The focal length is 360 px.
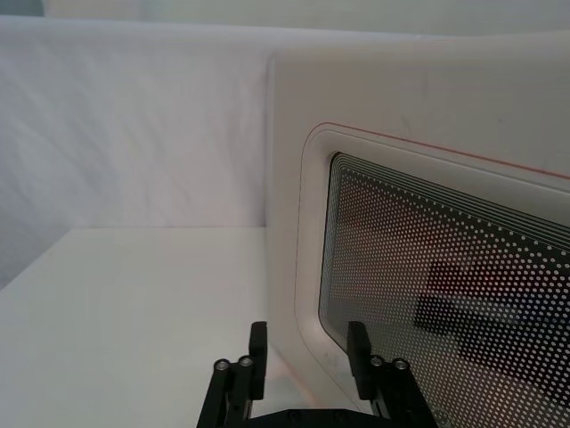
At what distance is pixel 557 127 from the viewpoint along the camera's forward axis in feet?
0.355

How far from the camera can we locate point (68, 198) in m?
0.526

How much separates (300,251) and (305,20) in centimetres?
44.9

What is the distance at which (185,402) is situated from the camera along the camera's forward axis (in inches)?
10.42

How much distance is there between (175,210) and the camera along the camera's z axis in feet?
1.822

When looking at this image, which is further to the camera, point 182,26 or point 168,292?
point 182,26

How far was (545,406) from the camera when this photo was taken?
132mm

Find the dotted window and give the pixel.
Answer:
(445, 295)

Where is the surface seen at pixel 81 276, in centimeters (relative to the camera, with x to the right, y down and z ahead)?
(-24.8, 7.5, 42.0)

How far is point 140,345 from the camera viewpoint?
1.046 feet

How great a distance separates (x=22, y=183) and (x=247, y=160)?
0.327 meters

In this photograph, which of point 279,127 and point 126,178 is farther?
point 126,178

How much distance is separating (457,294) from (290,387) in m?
0.176

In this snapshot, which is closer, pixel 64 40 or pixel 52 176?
pixel 64 40

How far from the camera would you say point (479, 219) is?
14.1 cm

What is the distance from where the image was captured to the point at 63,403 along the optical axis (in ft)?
0.852

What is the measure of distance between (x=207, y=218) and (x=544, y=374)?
0.494 metres

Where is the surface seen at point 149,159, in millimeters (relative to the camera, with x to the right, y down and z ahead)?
(-204, -81, 518)
